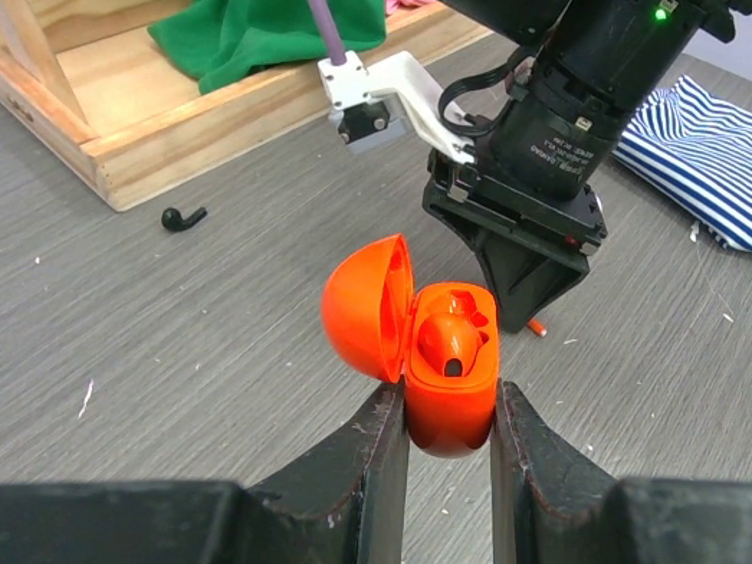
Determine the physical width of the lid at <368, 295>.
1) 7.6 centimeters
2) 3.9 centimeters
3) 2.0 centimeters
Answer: 3) 2.0 centimeters
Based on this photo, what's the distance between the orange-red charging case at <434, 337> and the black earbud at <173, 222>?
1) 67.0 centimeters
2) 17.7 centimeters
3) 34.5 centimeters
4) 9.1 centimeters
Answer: 3) 34.5 centimeters
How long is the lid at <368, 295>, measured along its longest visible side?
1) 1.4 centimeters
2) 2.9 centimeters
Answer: 2) 2.9 centimeters
